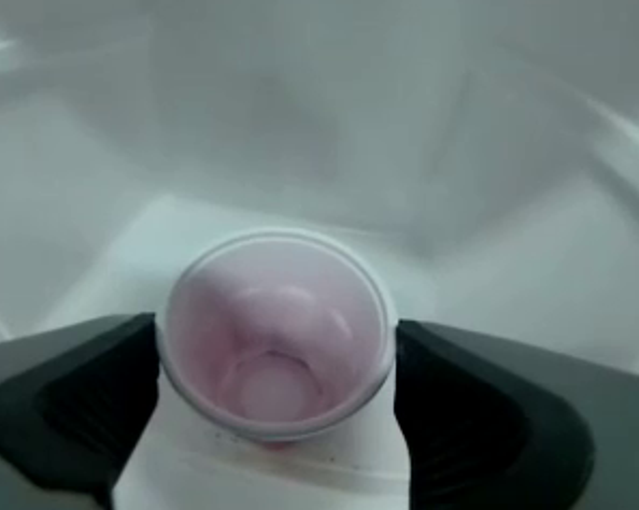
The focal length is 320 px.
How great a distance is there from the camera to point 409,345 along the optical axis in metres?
0.09

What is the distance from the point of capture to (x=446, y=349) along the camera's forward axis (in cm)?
7.5

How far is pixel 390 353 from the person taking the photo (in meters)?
0.09

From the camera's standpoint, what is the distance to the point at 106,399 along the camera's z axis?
0.06m

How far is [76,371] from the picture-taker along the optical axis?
53 mm

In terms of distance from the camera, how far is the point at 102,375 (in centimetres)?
6.2
